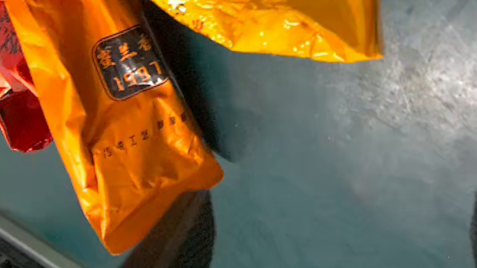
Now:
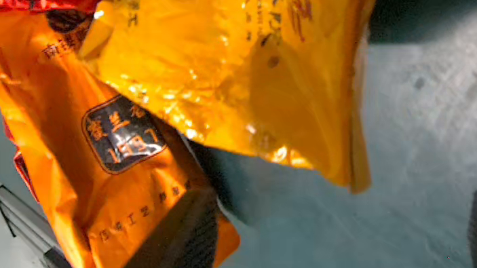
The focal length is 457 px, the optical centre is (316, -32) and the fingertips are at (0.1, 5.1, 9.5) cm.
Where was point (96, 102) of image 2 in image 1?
[108, 33]
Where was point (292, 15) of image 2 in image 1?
out of view
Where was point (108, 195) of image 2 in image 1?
[112, 117]
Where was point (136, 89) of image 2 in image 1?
[175, 1]
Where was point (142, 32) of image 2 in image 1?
out of view
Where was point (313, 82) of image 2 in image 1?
out of view
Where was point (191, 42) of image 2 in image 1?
out of view
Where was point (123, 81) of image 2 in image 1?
out of view
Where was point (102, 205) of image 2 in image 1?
[106, 126]
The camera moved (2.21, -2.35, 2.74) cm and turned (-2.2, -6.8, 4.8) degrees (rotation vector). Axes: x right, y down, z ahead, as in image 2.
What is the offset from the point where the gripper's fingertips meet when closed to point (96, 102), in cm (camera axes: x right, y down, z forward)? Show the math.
In image 1: (108, 33)
Lens distortion: small
Without the rotation = (108, 33) rotated by (2.2, 6.8, -4.8) degrees = (176, 27)
Shift in x = 176 - 96 = 80 px
Pixels from centre = 176 - 316 = -140 px
Depth = (focal length * move right - pixels from centre * move ahead) / shift = (457 * 2.21 - (-140) * 2.74) / 80 = (1009.97 - (-383.6)) / 80 = 1393.57 / 80 = 17.4 cm
Right of the camera: about -8.4 cm
Down from the camera: about 4.8 cm
Offset = (right, down, depth) - fingertips = (-8.4, 4.8, 17.4) - (0.1, 5.1, 9.5) = (-8.5, -0.3, 7.9) cm
If I closed now, would that point be between the fingertips? no
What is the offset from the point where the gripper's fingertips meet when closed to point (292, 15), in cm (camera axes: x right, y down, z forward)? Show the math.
In image 1: out of view, so can't triangulate
Depth: about 9.6 cm
Right of the camera = (x - centre x) * depth / focal length = (292 - 316) * 9.6 / 457 = -0.5 cm
Down from the camera = (y - centre y) * depth / focal length = (15 - (-32)) * 9.6 / 457 = 1.0 cm
Offset = (right, down, depth) - fingertips = (-0.5, 1.0, 9.6) - (0.1, 5.1, 9.5) = (-0.6, -4.1, 0.1) cm
If I closed now, would that point be between the fingertips? no
